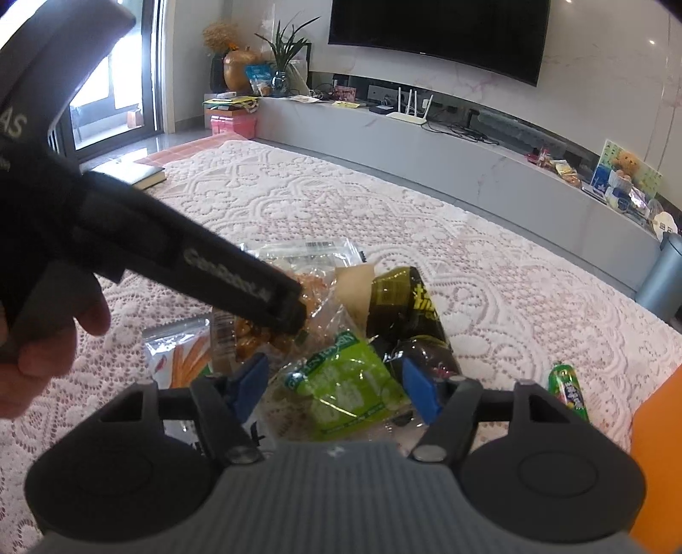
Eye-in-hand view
1. How far is pixel <299, 142> from where the picture was taken? (Unit: meters) Just the number.
1.84
2. Could you estimate how far pixel <175, 34> is from the camera? (Unit: meters) Just the number.
1.67
3. Out of pixel <302, 153> and pixel <192, 201>, which is closer in?
pixel <192, 201>
4. How far away does pixel <554, 225> sit from the point where this was shot? (Unit: meters) Just the number.
1.25
5. how about pixel <133, 207>, is it farther than 0.1 m from the camera
Reply YES or NO.
NO
6. From this vantage point, how far off is pixel <104, 68>? (Unit: meters) Just the number.
1.58
7. How distant is pixel <175, 34> from pixel <104, 68>? (Unit: meters) Just the number.
0.65
